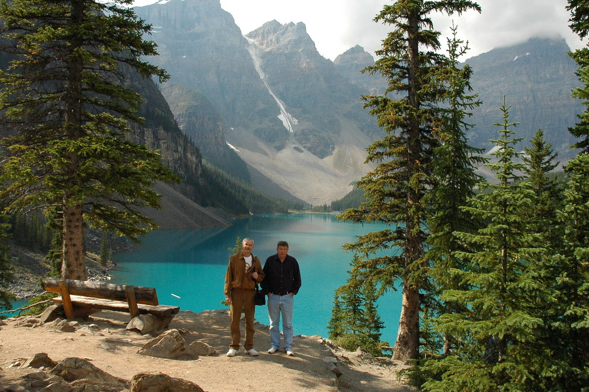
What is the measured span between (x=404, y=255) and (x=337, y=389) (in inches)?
257

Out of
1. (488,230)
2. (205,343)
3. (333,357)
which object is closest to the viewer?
(488,230)

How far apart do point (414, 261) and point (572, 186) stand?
5.29 m

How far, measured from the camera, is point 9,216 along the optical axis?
12.4m

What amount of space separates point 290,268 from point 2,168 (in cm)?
782

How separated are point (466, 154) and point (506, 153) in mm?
3795

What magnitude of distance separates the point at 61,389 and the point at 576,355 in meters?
7.83

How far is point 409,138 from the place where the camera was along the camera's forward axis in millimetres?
12833

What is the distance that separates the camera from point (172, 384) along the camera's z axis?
5.70 metres

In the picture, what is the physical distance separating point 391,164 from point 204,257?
209 feet

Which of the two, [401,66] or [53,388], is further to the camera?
[401,66]

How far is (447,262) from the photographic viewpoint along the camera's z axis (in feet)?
32.0

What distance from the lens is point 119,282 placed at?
48875mm

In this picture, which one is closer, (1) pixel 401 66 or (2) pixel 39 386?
(2) pixel 39 386

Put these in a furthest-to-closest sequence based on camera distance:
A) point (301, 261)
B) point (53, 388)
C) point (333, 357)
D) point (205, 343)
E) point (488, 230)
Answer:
1. point (301, 261)
2. point (333, 357)
3. point (205, 343)
4. point (488, 230)
5. point (53, 388)

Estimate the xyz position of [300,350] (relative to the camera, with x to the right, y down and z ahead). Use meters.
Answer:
(0.16, 4.06, 10.40)

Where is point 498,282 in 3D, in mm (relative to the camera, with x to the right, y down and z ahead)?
(3464, 1466, 6671)

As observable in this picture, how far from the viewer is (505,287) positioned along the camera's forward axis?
6.74m

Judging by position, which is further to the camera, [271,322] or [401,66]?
[401,66]

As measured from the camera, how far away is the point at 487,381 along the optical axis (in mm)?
6590

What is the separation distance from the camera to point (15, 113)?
11.8 metres

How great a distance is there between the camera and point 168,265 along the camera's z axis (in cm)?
6358

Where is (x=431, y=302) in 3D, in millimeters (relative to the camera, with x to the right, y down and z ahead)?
(4459, 3463, 12759)
